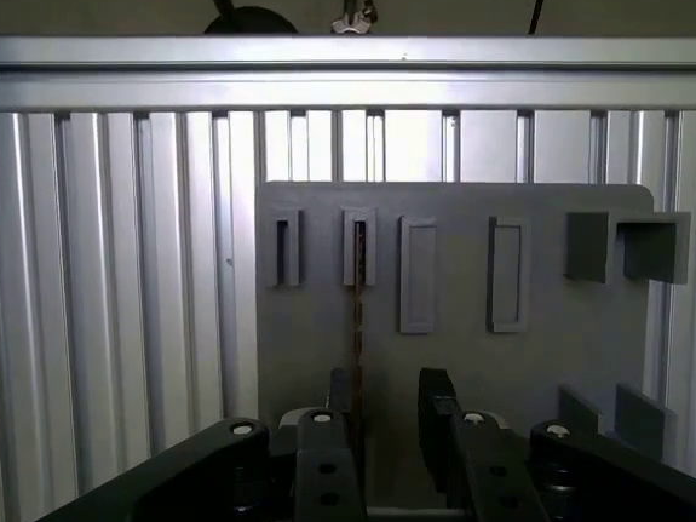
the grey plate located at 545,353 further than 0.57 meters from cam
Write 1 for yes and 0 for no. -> 0
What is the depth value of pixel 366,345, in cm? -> 24.8 centimeters, roughly.
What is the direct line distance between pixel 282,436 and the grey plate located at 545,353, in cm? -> approx 18.2 centimeters
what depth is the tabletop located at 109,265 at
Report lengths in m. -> The camera is 0.249 meters from the tabletop located at 109,265.
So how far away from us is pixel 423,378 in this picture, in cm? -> It's about 15.1 centimeters away.
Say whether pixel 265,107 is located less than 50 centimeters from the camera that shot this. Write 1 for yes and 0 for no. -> 1
